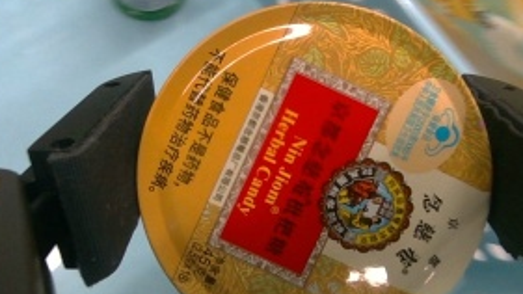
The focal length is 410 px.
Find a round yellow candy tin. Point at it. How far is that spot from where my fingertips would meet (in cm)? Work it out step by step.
Where the fingertips would meet: at (295, 118), depth ~ 10.8 cm
Round yellow candy tin: at (313, 162), depth ~ 7.3 cm
Forward = object depth - fingertip depth = 7.3 - 10.8 = -3.5 cm
Right of the fingertips ~ 0.2 cm
Down from the fingertips ~ 0.9 cm
Straight-line distance = sqrt(forward**2 + right**2 + down**2) = sqrt((-3.5)**2 + 0.2**2 + 0.9**2) = 3.6 cm
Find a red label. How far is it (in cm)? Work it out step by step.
Position in the image: (319, 131)
Edge pixels: (260, 256), (337, 92)
Size in pixels = sqrt((337 - 260)**2 + (256 - 92)**2) = 181 px
Physical size ~ 3.3 cm
Distance = focal length * physical size / size in pixels = 410 * 3.3 / 181 = 7.5 cm
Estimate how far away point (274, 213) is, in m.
0.074
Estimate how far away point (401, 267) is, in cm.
7.4
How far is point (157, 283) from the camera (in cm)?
18.0
